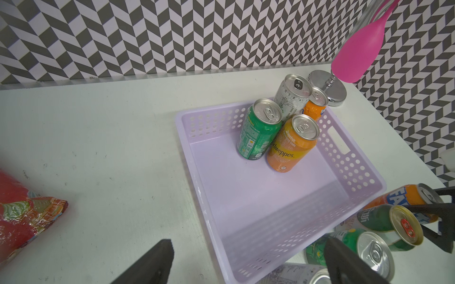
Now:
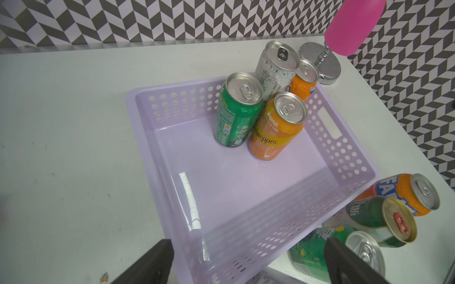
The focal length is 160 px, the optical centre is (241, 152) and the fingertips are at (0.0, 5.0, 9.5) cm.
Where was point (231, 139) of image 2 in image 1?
[252, 152]
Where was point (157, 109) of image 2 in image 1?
[194, 127]
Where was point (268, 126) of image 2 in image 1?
[286, 142]
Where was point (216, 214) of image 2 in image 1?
[239, 218]
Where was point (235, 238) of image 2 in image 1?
[257, 240]
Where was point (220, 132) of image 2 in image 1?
[243, 146]
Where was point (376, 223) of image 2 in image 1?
[384, 228]
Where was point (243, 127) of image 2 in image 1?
[264, 143]
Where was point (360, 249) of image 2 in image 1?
[371, 247]
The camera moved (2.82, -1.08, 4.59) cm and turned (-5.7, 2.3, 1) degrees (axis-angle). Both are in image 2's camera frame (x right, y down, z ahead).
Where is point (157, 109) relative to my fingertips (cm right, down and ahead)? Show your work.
Match in image 1: (194, 127)
Lens distortion: small
Without the rotation = (194, 127) rotated by (5.7, -2.3, -1) degrees = (185, 111)
Shift in x = 185 - 157 = 28 px
Pixels from centre = 185 - 241 = -56 px
Depth = (focal length * move right - pixels from centre * move ahead) / shift = (160 * 2.82 - (-56) * 4.59) / 28 = (451.2 - (-257.04)) / 28 = 708.24 / 28 = 25.3 cm
Right of the camera ~ -13.4 cm
Down from the camera ~ -6.4 cm
From the fingertips = (right, down, depth) - fingertips = (-13.4, -6.4, 25.3) - (0.0, 5.0, 9.5) = (-13.4, -11.4, 15.8) cm
Between the fingers? no
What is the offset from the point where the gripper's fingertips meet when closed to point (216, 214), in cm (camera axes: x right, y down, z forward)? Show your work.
Match in image 1: (239, 218)
Lens distortion: small
Without the rotation = (239, 218) rotated by (5.7, -2.3, -1) degrees = (234, 200)
Shift in x = 234 - 216 = 18 px
Pixels from centre = 234 - 241 = -7 px
Depth = (focal length * move right - pixels from centre * move ahead) / shift = (160 * 2.82 - (-7) * 4.59) / 18 = (451.2 - (-32.13)) / 18 = 483.33 / 18 = 26.9 cm
Right of the camera ~ -4.3 cm
Down from the camera ~ 9.8 cm
From the fingertips = (right, down, depth) - fingertips = (-4.3, 9.8, 26.9) - (0.0, 5.0, 9.5) = (-4.3, 4.8, 17.4) cm
Between the fingers? no
